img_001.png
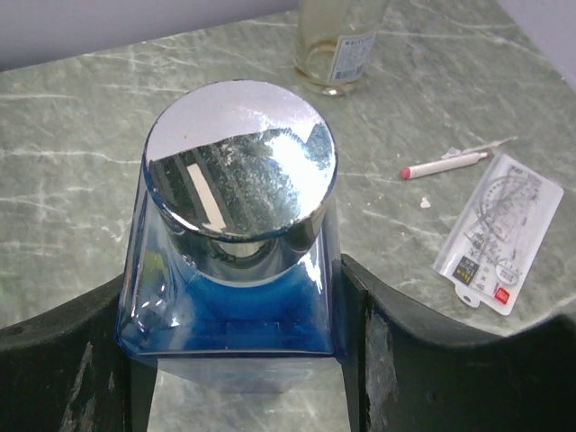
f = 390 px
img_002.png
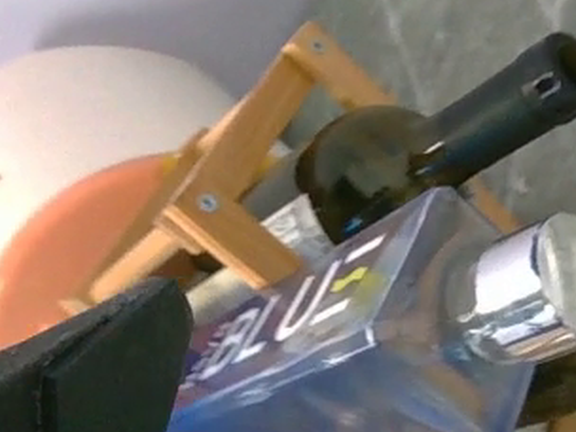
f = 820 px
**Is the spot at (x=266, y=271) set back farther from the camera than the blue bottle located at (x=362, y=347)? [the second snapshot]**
yep

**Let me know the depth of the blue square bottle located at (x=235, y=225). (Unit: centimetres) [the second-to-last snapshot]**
7.2

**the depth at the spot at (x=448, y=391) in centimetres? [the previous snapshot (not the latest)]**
5.6

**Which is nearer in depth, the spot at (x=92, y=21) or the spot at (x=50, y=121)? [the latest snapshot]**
spot at (x=50, y=121)

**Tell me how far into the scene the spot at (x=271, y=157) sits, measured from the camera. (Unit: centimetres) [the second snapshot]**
40.5

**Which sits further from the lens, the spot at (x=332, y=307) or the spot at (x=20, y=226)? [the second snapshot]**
spot at (x=20, y=226)

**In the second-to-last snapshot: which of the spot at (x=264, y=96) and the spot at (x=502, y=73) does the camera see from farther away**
spot at (x=502, y=73)

